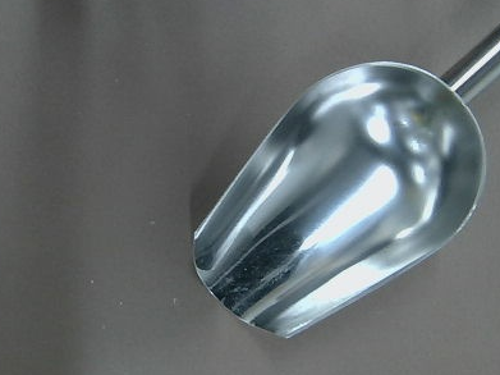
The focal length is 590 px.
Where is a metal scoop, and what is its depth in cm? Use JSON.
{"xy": [338, 202], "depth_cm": 29.6}
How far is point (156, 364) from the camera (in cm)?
30.8
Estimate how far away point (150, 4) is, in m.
0.32
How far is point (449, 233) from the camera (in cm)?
28.1
